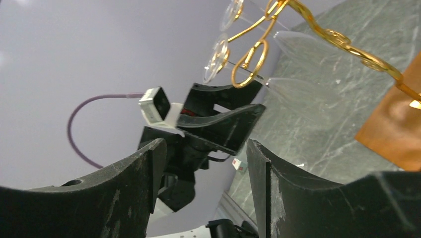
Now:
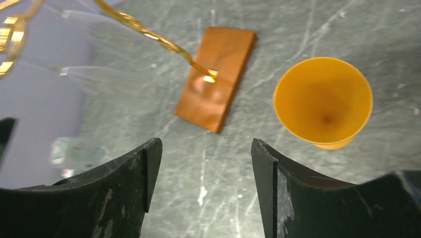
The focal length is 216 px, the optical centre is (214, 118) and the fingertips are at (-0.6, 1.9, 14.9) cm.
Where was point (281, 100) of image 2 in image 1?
out of view
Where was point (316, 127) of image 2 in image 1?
out of view
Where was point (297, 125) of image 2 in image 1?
out of view
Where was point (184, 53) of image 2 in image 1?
[393, 72]
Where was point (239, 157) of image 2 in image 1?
out of view
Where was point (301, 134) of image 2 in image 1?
out of view
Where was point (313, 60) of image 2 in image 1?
out of view
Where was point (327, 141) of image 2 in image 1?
out of view
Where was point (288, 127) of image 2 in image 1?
out of view
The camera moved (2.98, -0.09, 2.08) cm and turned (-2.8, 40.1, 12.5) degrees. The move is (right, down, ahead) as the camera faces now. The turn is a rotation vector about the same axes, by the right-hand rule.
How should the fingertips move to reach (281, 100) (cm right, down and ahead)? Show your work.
Same point in image 1: out of view, so can't triangulate
Estimated depth ~ 22.4 cm
Right of the camera = (x - centre x) * depth / focal length = (281 - 214) * 22.4 / 216 = 6.9 cm
Down from the camera = (y - centre y) * depth / focal length = (100 - 118) * 22.4 / 216 = -1.9 cm
Offset = (right, down, depth) - fingertips = (6.9, -1.9, 22.4) - (-0.6, 1.9, 14.9) = (7.5, -3.8, 7.5) cm
Between the fingers? no
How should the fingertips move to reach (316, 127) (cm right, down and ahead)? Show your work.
Same point in image 1: out of view, so can't triangulate
Estimated depth ~ 28.0 cm
Right of the camera ~ 13.4 cm
Down from the camera ~ 1.2 cm
Offset = (right, down, depth) - fingertips = (13.4, 1.2, 28.0) - (-0.6, 1.9, 14.9) = (14.0, -0.7, 13.1) cm
Between the fingers? no
